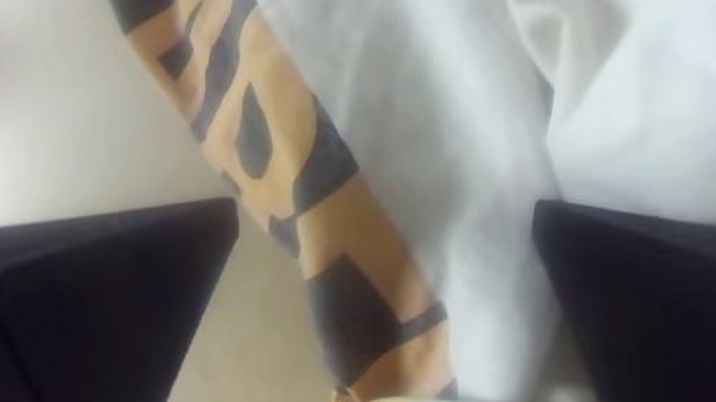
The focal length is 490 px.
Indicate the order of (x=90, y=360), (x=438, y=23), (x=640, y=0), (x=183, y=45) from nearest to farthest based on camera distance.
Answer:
(x=90, y=360)
(x=640, y=0)
(x=438, y=23)
(x=183, y=45)

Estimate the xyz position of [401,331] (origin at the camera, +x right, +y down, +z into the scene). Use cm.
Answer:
(1.2, 3.8, 13.8)

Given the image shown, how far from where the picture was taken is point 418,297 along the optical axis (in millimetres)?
134

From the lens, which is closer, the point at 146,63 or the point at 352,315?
the point at 352,315

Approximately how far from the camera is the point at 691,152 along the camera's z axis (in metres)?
0.084

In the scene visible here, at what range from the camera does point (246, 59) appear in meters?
0.131

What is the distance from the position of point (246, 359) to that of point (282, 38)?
0.488 feet

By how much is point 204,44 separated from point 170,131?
0.165ft

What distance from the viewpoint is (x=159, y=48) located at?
0.174 m

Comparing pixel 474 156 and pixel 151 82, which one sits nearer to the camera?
pixel 474 156

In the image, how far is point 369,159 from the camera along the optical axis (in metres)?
0.123

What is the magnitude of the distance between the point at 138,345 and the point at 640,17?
122mm

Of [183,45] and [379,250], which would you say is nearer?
[379,250]

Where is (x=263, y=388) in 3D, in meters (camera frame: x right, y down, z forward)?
(-0.044, 0.089, 0.211)

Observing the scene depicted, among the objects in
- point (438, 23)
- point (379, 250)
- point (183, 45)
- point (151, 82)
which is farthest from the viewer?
point (151, 82)

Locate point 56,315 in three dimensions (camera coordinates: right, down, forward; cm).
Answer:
(-4.0, 1.8, 5.5)

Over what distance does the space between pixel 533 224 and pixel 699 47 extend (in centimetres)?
5.4

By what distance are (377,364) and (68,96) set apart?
20.4 centimetres

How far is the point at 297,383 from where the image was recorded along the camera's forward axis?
20.3 centimetres

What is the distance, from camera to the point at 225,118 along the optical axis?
168 millimetres

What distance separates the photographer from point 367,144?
12.2 cm

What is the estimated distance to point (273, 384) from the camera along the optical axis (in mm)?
208

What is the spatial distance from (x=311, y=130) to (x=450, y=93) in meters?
0.037
